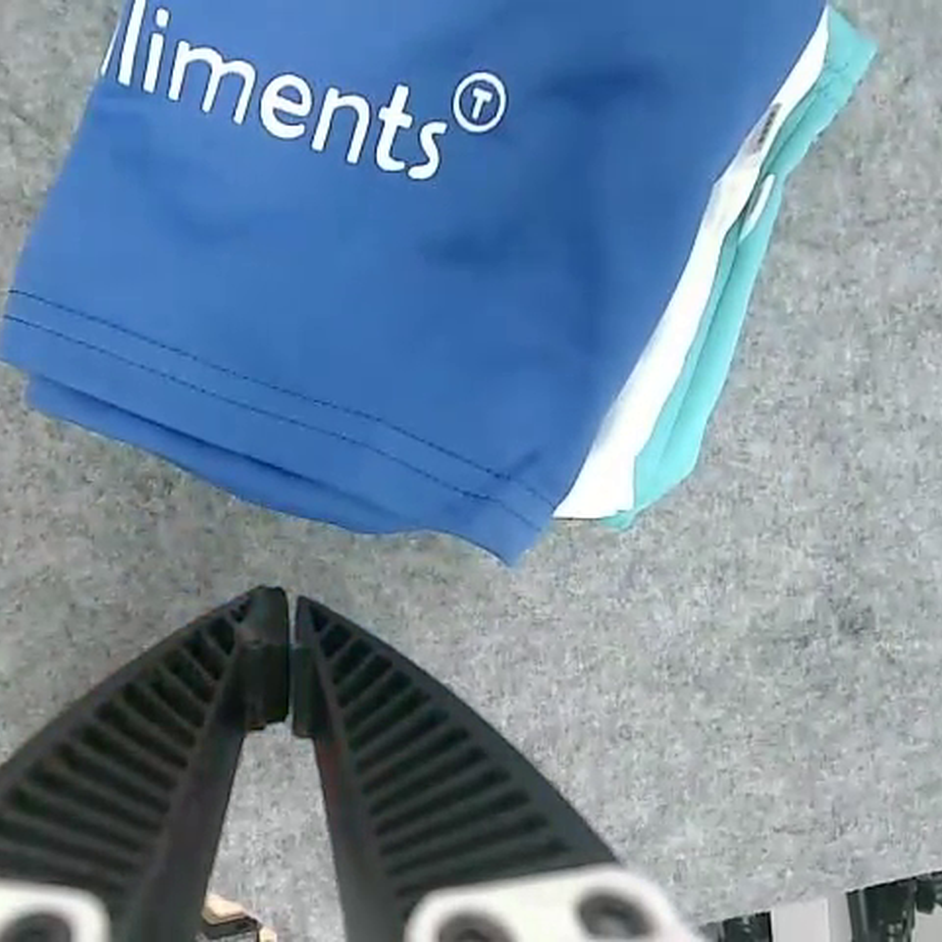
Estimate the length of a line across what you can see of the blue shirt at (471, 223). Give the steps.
Physical span ≈ 17.5 cm
Edge pixels: (100, 70), (739, 335)
Span in the image = √((739 - 100)² + (335 - 70)²) = 692 px
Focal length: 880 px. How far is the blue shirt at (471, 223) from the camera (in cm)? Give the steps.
Distance = focal length · physical span / span in the image = 880 · 17.5 / 692 = 22.3 cm
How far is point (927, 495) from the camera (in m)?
0.293
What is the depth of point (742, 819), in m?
0.305
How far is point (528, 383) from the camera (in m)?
0.203
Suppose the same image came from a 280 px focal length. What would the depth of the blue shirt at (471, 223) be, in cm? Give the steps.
Distance = focal length · physical span / span in the image = 280 · 17.5 / 692 = 7.1 cm
